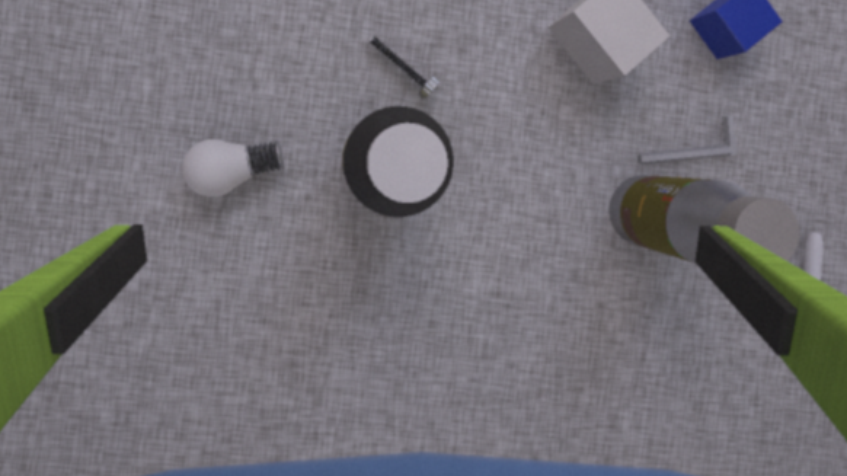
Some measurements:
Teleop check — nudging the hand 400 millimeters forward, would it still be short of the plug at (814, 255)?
Nope.

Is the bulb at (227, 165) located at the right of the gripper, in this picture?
Nope.

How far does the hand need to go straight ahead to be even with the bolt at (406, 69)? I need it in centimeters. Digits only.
24

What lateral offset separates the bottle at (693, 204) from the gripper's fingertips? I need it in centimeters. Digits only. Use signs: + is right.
13

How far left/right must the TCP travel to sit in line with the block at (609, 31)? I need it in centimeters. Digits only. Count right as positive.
10

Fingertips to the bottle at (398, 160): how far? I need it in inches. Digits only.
5

